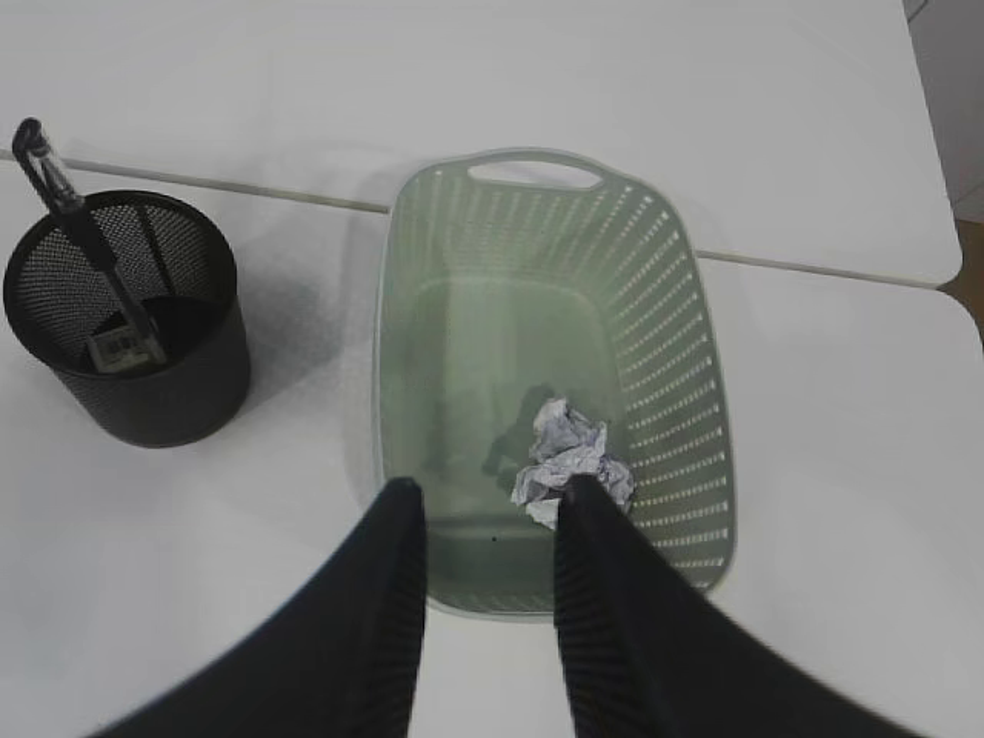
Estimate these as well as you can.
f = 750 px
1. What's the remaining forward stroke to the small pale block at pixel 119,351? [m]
About 0.239 metres.
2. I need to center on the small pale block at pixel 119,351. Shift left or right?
For the small pale block at pixel 119,351, it's left.
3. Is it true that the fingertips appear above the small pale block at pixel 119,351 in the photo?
No.
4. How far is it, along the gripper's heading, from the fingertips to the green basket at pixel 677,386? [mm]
About 233 millimetres, forward only.
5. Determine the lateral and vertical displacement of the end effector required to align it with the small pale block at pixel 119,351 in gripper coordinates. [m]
Aligning the claw with the small pale block at pixel 119,351 in the gripper frame takes 0.174 metres left and 0.085 metres down.
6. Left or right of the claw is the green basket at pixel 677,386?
Going by the photo, right.
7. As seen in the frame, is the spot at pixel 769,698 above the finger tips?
No.
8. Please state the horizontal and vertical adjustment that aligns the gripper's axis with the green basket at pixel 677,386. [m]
In the end effector's frame, pointing the fingers straight at the green basket at pixel 677,386 calls for a shift of 0.099 metres right and 0.106 metres down.
